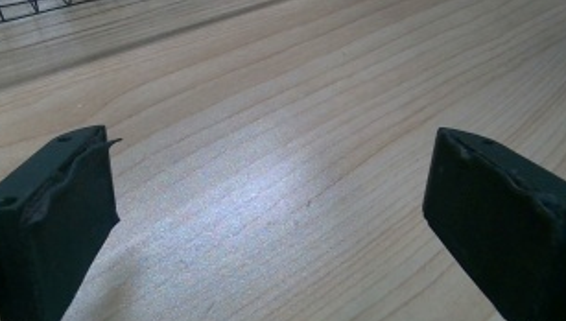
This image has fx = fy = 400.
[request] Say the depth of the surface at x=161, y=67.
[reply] About 16.4 centimetres
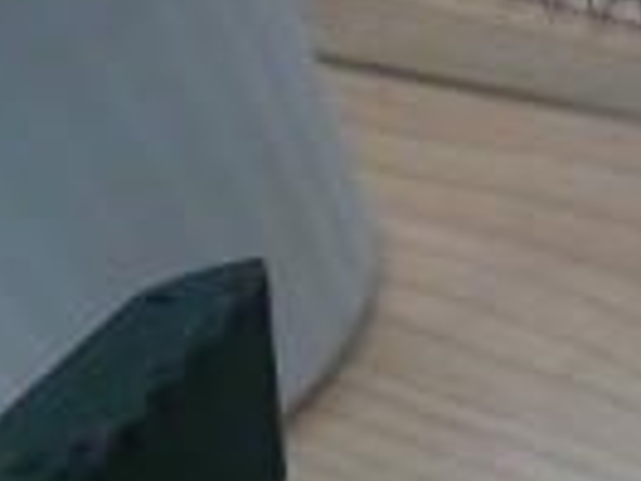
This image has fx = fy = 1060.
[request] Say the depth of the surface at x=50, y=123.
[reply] About 13.6 centimetres
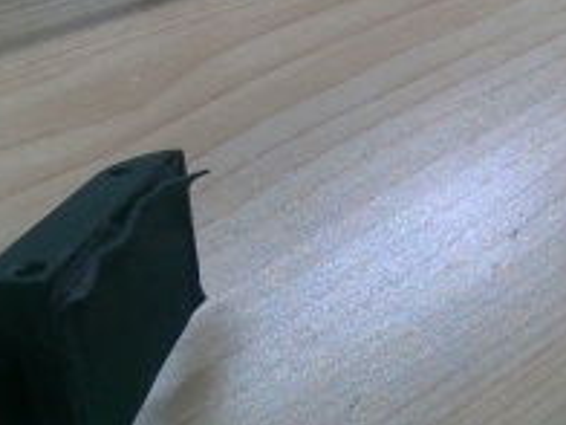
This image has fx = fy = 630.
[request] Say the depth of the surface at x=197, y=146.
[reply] About 14.3 centimetres
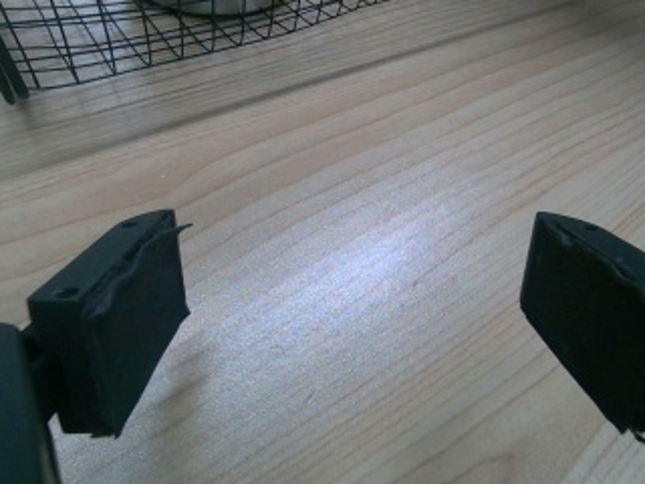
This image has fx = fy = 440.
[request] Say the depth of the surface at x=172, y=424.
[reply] About 11.1 centimetres
